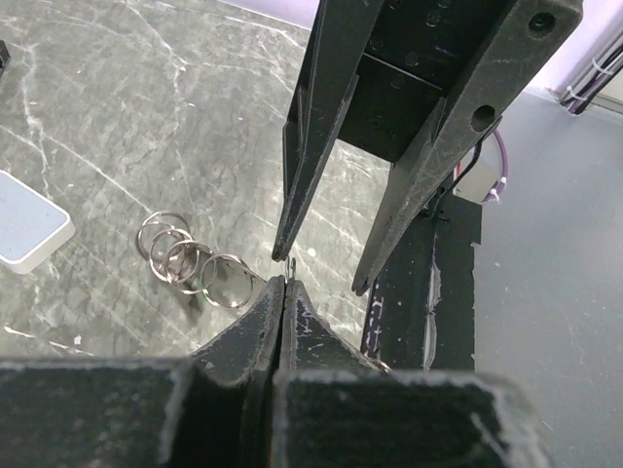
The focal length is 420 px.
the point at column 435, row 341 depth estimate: 17.2 inches.
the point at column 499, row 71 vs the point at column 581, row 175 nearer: The point at column 499, row 71.
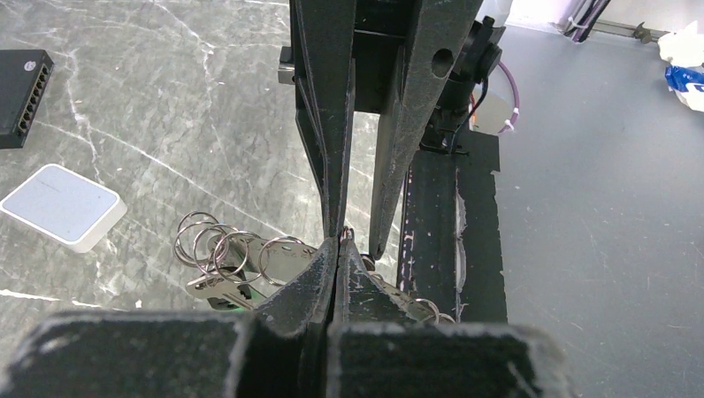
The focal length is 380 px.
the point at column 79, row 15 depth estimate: 24.2 inches.
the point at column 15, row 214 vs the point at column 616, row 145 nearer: The point at column 15, row 214.
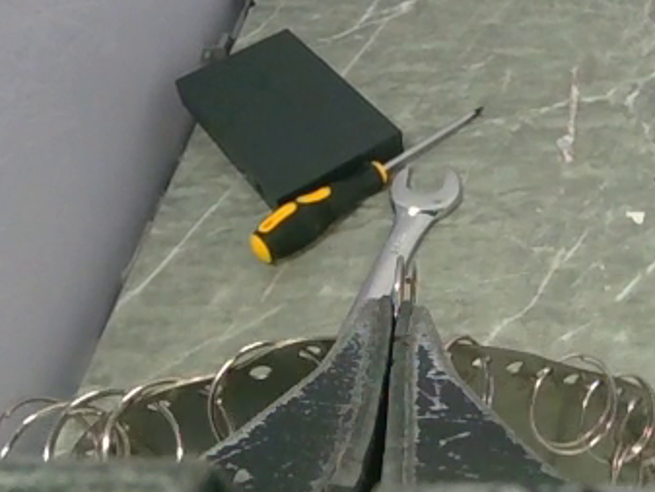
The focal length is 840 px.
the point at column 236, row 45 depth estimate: 28.1 inches.
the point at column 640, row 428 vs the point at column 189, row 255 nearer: The point at column 640, row 428.
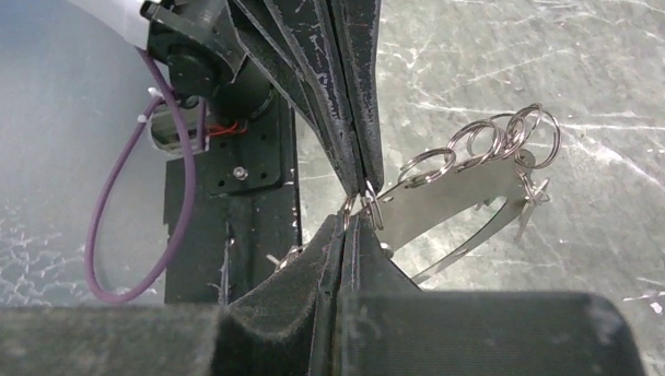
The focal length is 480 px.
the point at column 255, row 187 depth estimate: 16.9 inches.
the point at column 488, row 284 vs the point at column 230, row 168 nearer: The point at column 488, row 284.
